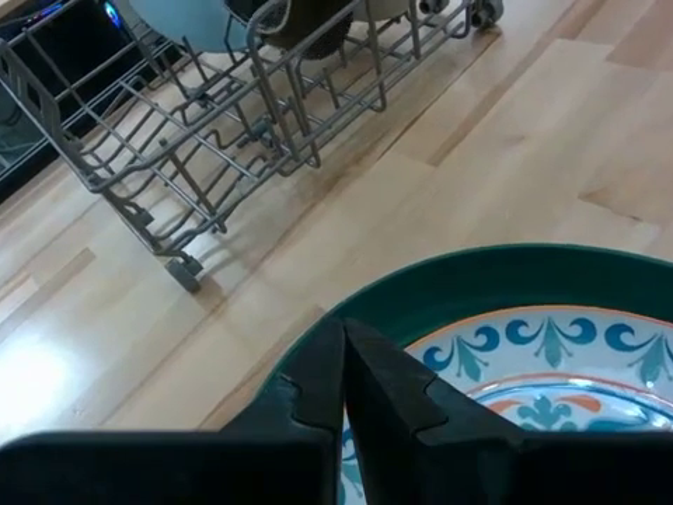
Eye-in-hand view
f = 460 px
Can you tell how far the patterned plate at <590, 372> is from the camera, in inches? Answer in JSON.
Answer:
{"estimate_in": 8.1}
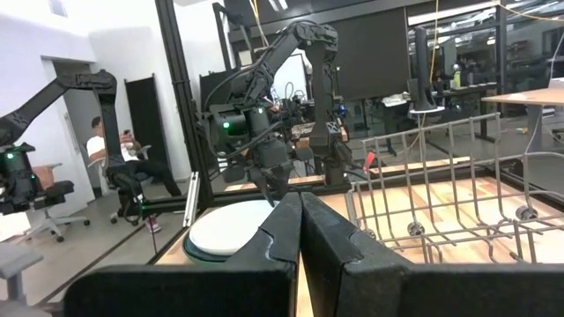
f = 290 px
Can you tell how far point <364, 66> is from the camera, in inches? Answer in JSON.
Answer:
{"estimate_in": 155.1}
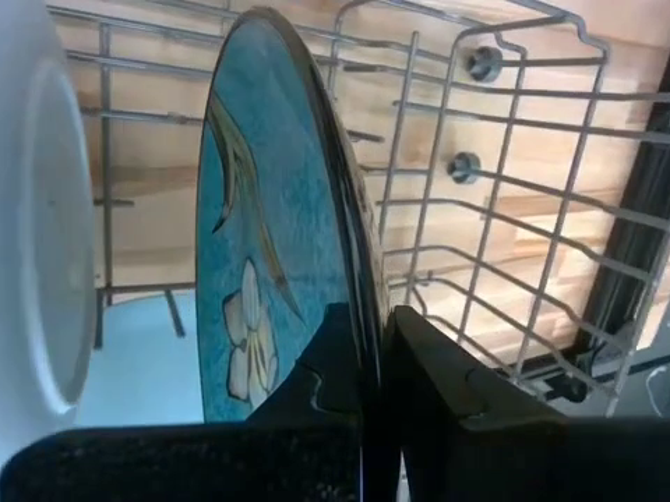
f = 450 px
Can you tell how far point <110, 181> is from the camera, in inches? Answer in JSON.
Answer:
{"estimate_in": 10.6}
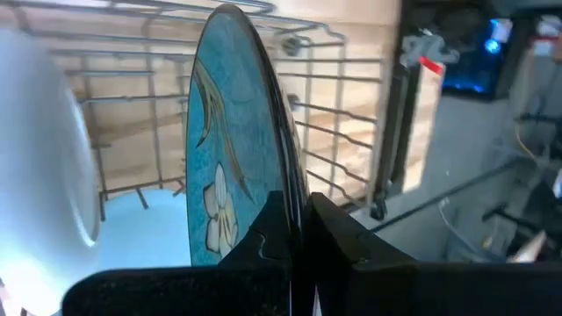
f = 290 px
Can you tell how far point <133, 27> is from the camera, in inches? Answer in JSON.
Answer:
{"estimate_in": 12.0}
